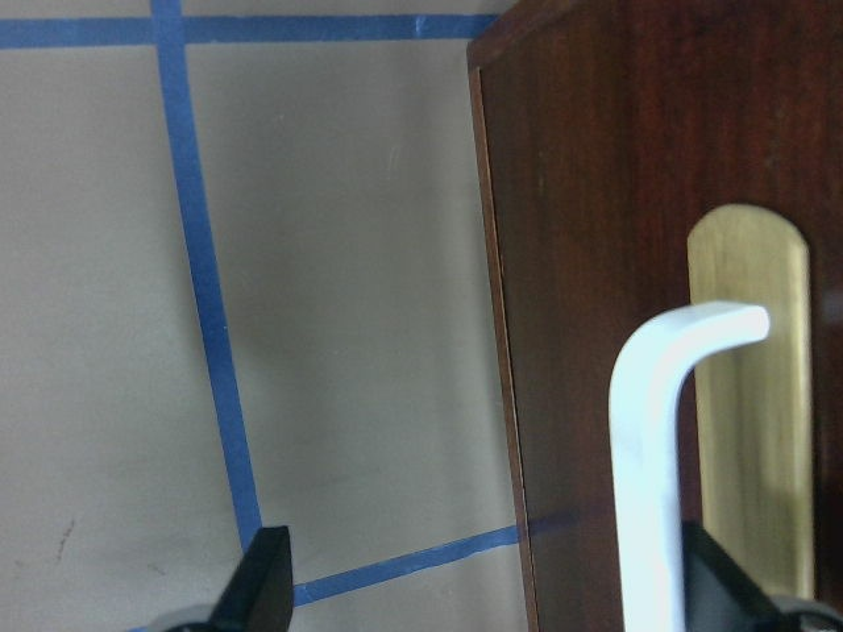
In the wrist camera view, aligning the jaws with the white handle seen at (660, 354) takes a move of 4 centimetres to the right and 5 centimetres up.
